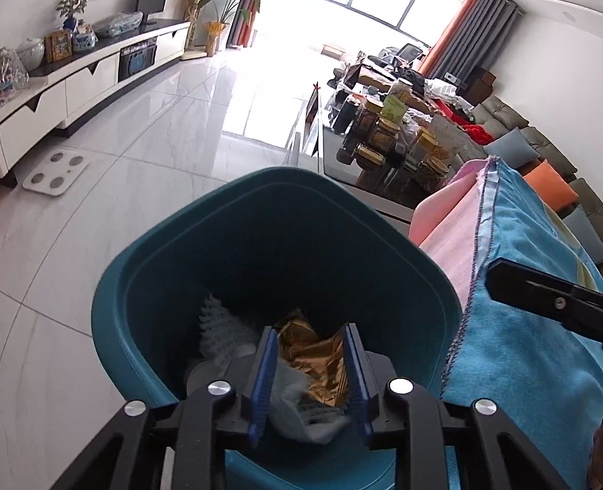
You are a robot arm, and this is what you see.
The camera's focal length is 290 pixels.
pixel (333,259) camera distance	237 mm.
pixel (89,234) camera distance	769 mm.
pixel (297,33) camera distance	3431 mm.
